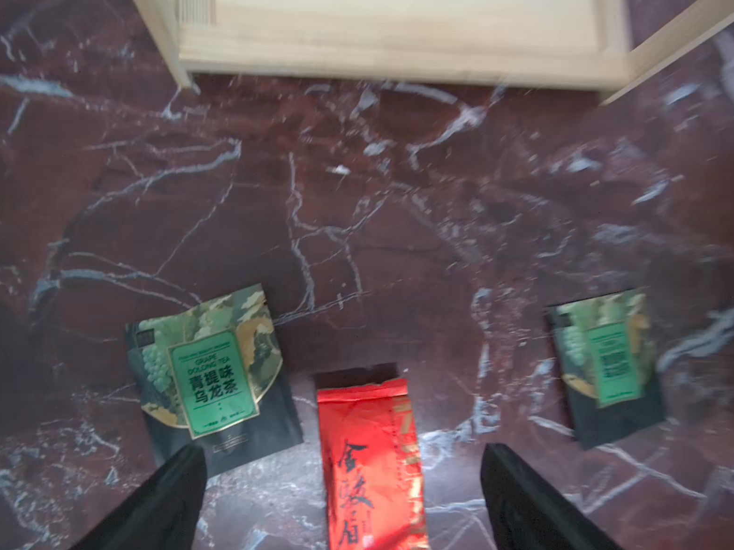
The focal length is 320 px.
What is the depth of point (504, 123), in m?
0.226
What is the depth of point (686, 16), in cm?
18.6
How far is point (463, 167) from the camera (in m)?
0.218
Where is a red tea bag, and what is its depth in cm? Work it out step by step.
Position in the image: (369, 442)
Edge pixels: (324, 477), (421, 469)
Size in the image = √((421 - 324)² + (477 - 469)²) = 97 px
True size ≈ 5.4 cm
Distance = focal length × true size / size in the image = 320 × 5.4 / 97 = 17.8 cm
